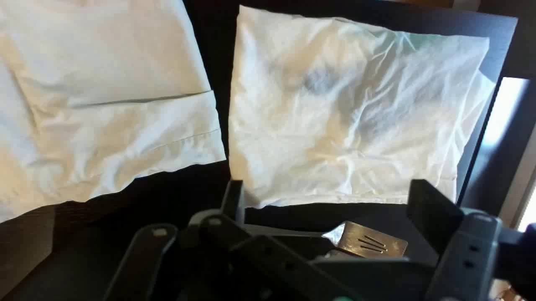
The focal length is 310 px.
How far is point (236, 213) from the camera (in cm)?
12.9
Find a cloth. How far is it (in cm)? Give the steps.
Location: (360, 95)
Edges: (346, 202), (369, 24)
Span in pixels = sqrt((369 - 346)^2 + (202 - 24)^2) = 179 px
True span: about 24.3 cm
Distance from the camera = focal length * true span / span in pixels = 310 * 24.3 / 179 = 42.1 cm
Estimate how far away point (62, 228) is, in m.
0.399
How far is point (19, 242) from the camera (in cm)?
39.3
